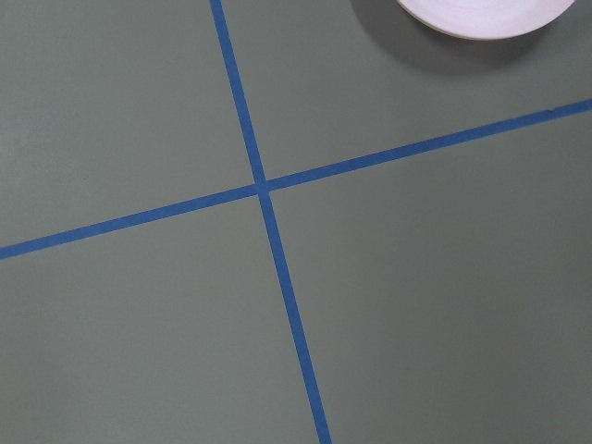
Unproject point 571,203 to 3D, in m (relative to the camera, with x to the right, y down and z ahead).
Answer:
(0.244, -0.018, 0.379)

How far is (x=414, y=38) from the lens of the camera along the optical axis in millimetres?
390

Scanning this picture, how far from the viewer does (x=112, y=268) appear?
0.380 meters

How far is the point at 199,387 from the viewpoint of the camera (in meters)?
0.373

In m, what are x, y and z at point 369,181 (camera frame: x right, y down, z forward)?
(0.065, -0.038, 0.382)

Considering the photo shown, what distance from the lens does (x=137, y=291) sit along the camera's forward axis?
37.9cm

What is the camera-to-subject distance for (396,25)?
0.390 meters

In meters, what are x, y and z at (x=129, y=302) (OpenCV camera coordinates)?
(-0.147, 0.069, 0.378)

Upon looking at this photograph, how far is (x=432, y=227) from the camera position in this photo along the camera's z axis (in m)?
0.379

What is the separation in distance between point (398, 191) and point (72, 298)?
30.3 centimetres

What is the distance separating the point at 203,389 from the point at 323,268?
0.486 feet

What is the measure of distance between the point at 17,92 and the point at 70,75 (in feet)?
0.170

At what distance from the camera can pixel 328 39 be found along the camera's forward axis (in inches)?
15.38

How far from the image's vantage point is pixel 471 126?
1.261ft

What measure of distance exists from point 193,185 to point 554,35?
13.94 inches

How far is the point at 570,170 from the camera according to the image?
38.1cm

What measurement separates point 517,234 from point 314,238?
0.179 meters

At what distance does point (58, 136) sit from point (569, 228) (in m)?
0.464
